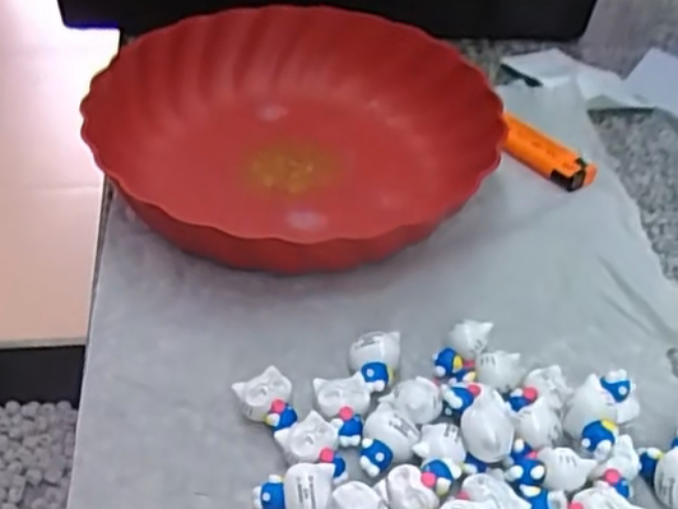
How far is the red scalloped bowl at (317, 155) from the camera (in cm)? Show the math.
Endpoints: (82, 136), (503, 136)
Real span: about 26.3 cm
Apparent span = 503 - 82 = 421 px
Focal length: about 810 px
Depth = focal length * real span / apparent span = 810 * 26.3 / 421 = 50.6 cm
